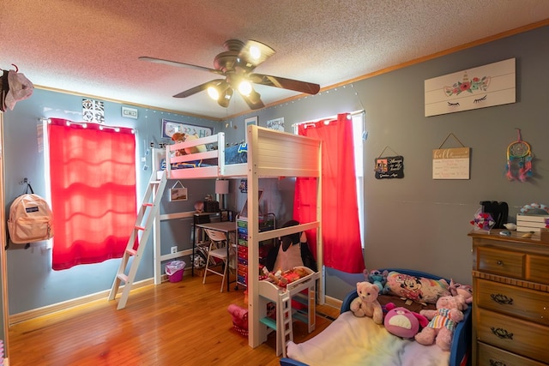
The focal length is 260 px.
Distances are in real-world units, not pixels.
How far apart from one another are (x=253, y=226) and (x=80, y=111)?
2.58 meters

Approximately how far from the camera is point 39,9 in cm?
153

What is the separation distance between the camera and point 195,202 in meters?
4.16

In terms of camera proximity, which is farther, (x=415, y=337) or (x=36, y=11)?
(x=415, y=337)

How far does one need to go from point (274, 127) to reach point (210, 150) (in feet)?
3.29

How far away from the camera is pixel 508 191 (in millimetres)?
1904

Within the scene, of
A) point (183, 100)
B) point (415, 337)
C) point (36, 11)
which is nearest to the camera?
point (36, 11)

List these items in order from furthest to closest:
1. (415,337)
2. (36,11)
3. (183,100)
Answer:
(183,100), (415,337), (36,11)

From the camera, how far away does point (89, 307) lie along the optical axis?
3.06 meters

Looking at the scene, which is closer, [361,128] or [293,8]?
[293,8]

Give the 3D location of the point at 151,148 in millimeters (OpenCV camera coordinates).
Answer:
(-1730, -482, 3627)

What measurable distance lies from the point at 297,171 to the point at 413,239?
1.25 meters

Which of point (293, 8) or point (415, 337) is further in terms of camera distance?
point (415, 337)

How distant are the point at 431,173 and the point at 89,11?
2754 mm

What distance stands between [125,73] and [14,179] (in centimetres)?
164

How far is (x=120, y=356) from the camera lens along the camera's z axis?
2.19 metres

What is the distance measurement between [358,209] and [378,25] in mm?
1662

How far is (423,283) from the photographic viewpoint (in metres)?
2.18

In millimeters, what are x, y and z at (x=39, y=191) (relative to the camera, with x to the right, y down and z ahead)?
(-2574, 94, 2820)

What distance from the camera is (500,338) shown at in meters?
1.60

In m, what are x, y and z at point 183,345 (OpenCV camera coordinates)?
(-0.82, 1.46, 2.32)

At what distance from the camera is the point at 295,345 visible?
1820 mm

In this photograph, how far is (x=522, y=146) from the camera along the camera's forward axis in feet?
6.04
